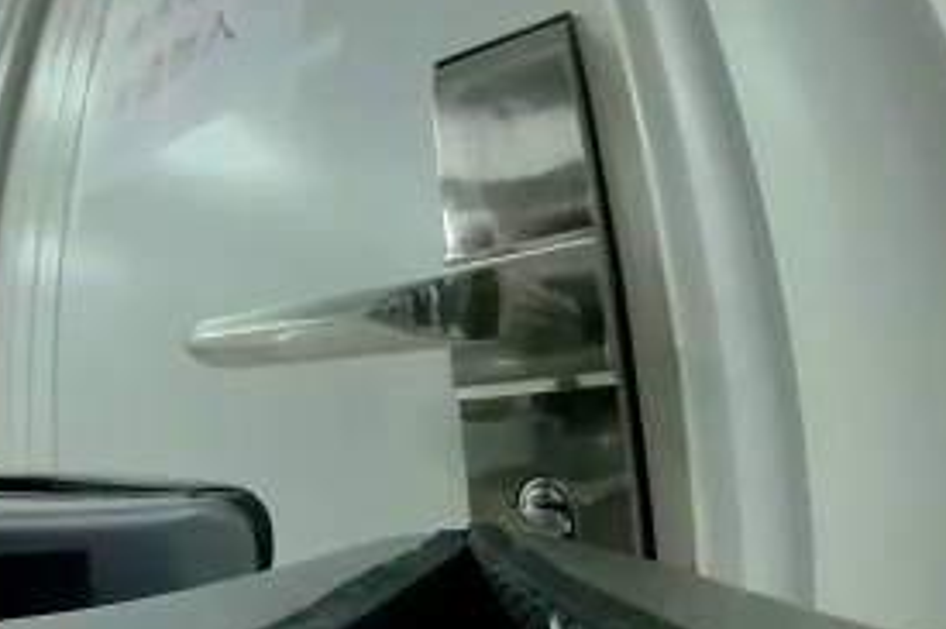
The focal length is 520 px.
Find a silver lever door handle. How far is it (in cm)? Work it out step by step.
Location: (524, 314)
Opposite edges: (191, 353), (604, 299)
Size in pixels = √((604 - 191)² + (353 - 299)²) = 417 px
True size ≈ 15.8 cm
Depth = focal length × true size / size in pixels = 520 × 15.8 / 417 = 19.7 cm
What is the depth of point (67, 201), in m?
0.44
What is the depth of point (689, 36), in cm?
15.4
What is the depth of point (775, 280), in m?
0.13
